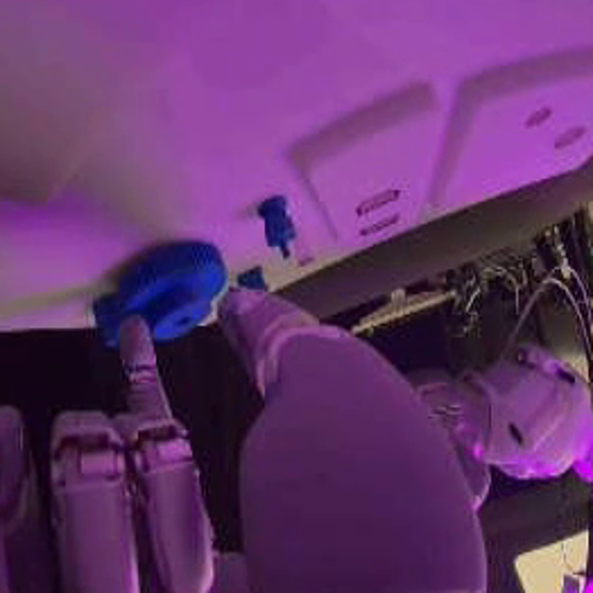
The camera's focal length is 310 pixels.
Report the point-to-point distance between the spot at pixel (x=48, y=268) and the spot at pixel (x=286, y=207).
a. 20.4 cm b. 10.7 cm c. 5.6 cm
b
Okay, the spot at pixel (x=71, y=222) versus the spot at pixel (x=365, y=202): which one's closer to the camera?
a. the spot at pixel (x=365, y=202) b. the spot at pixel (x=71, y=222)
b
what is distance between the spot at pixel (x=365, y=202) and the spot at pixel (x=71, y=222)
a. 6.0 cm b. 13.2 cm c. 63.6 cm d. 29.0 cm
b
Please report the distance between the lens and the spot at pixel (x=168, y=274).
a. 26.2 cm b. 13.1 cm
b
